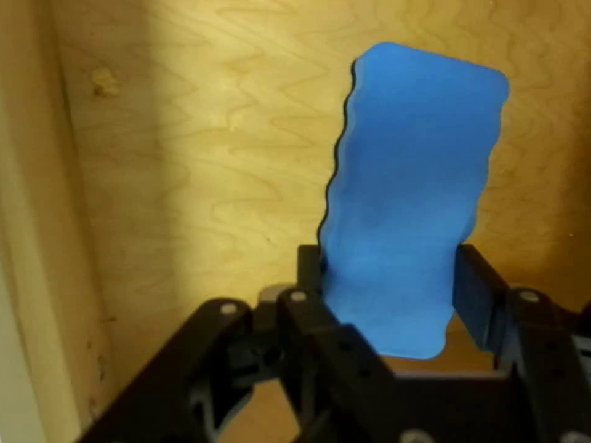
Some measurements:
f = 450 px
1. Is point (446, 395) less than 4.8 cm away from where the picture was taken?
No
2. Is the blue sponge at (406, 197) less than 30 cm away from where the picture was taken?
Yes
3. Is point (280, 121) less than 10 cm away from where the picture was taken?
No
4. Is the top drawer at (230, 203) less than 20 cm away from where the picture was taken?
No
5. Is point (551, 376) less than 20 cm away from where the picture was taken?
Yes
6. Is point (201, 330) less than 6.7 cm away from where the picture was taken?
No
